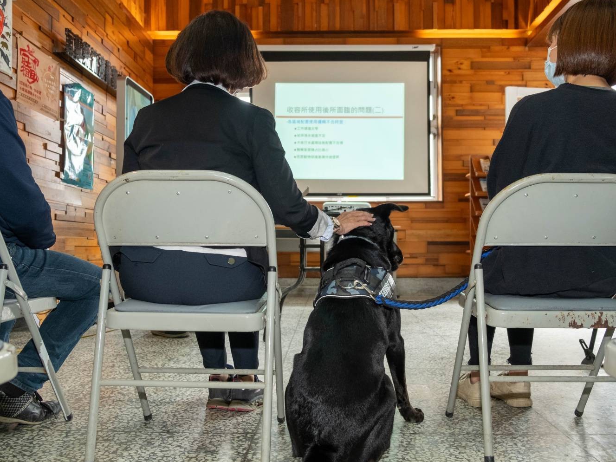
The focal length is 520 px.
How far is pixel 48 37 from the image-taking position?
383 centimetres

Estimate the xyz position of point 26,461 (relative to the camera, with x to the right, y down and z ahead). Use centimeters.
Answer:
(-71, 58, 131)

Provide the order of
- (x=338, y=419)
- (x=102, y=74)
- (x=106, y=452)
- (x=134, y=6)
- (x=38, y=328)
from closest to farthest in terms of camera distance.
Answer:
(x=338, y=419) < (x=106, y=452) < (x=38, y=328) < (x=102, y=74) < (x=134, y=6)

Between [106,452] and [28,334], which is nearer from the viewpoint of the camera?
[106,452]

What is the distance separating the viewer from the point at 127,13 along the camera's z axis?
210 inches

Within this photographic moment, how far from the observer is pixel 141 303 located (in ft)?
4.42

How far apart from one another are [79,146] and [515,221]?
389 cm

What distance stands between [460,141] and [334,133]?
1449 millimetres

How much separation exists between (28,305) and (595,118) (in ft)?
5.39

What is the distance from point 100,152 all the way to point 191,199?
3.93m

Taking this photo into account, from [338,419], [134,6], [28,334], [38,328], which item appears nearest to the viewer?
[338,419]

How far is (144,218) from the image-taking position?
124cm

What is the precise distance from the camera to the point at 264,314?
50.0 inches

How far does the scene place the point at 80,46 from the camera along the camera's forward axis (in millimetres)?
4185

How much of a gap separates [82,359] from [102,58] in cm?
317

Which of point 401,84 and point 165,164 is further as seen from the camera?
point 401,84

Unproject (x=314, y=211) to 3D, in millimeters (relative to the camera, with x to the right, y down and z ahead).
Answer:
(19, -58, 1493)

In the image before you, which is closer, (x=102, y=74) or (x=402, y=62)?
(x=102, y=74)

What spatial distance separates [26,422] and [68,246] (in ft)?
8.90

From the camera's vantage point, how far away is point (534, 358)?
2493 millimetres

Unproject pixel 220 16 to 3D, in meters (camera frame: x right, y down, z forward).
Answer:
(-0.26, -0.64, 1.56)

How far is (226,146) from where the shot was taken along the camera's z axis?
1.42 metres

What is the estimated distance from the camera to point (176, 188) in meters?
1.21
